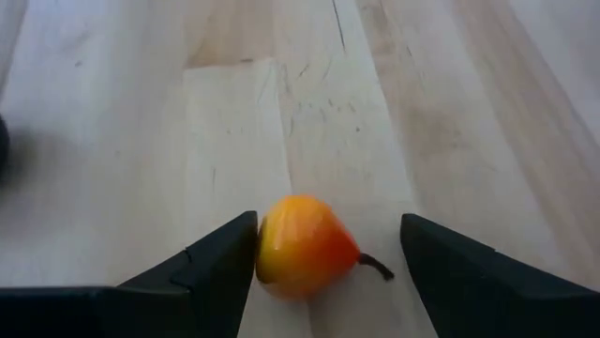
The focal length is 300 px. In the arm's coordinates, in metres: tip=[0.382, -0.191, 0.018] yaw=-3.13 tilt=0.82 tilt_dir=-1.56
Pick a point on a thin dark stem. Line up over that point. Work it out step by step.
Thin dark stem: at (366, 258)
Where the gripper would land: (330, 224)
Gap right in the picture ≈ 0.013 m
Gap up in the picture ≈ -0.011 m
Picture right, in the arm's axes = (cos(yaw), sin(yaw)) = (cos(-3.13), sin(-3.13)) = (-1.000, -0.012)
Picture up, in the arm's axes = (-sin(yaw), cos(yaw)) = (0.012, -1.000)
Move = gap right × picture right + gap up × picture up = 0.013 × (-1.000, -0.012) + (-0.011) × (0.012, -1.000) = (-0.013, 0.011) m
Target = tip + move = (0.382, -0.191) + (-0.013, 0.011) = (0.369, -0.180) m
Length of the move = √((-0.013)² + 0.011²) = 0.017 m
Lined up before moving (within 0.02 m)? 0.017 < 0.02, so yes
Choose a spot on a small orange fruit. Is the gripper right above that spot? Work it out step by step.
Small orange fruit: at (309, 253)
Where the gripper would land: (330, 224)
Gap right in the picture ≈ -0.007 m
Gap up in the picture ≈ -0.014 m
Picture right, in the arm's axes = (cos(yaw), sin(yaw)) = (cos(-3.13), sin(-3.13)) = (-1.000, -0.012)
Picture up, in the arm's axes = (-sin(yaw), cos(yaw)) = (0.012, -1.000)
Move = gap right × picture right + gap up × picture up = -0.007 × (-1.000, -0.012) + (-0.014) × (0.012, -1.000) = (0.007, 0.014) m
Target = tip + move = (0.382, -0.191) + (0.007, 0.014) = (0.389, -0.177) m
Length of the move = √(0.007² + 0.014²) = 0.016 m
Lined up (within 0.02 m)? 0.016 < 0.02, so yes
